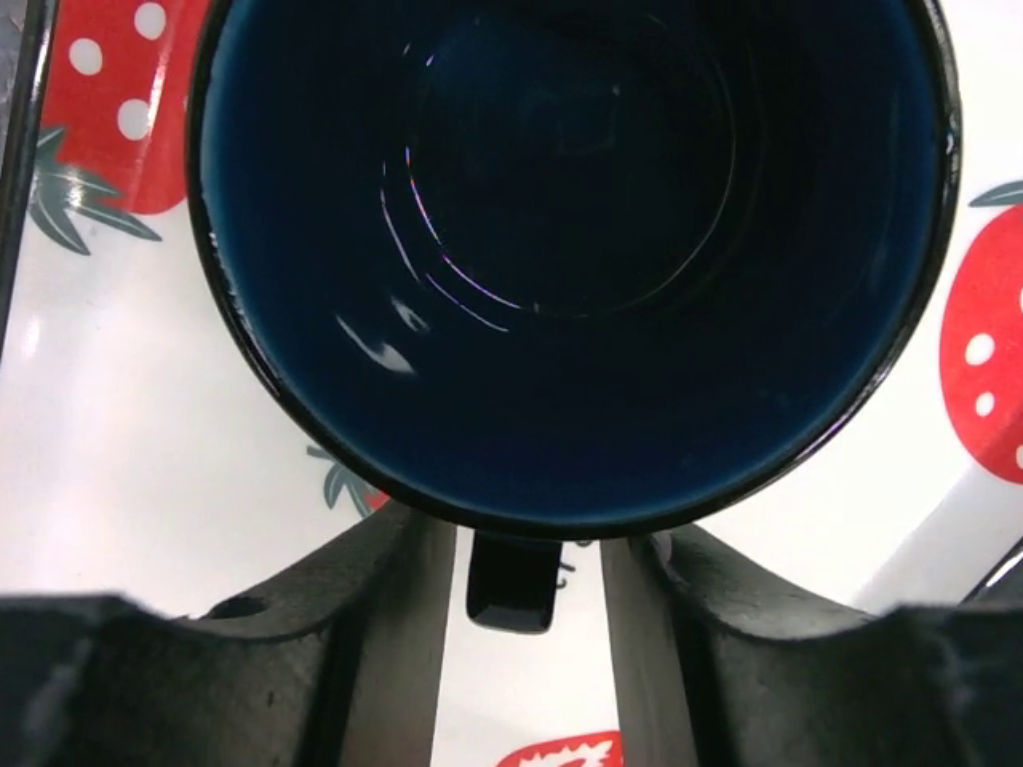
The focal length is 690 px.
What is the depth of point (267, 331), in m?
0.085
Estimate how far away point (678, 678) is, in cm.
7.3
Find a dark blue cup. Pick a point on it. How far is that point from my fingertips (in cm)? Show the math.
Where the fingertips would meet: pixel (524, 473), depth ≈ 14.9 cm
Dark blue cup: pixel (571, 214), depth ≈ 14.9 cm
Forward = object depth - fingertip depth = 14.9 - 14.9 = 0.0 cm
Right of the fingertips ≈ 1.0 cm
Down from the fingertips ≈ -5.5 cm
Total distance = √(forward² + right² + down²) = √(0.0² + 1.0² + (-5.5)²) = 5.6 cm
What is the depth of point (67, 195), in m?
0.163
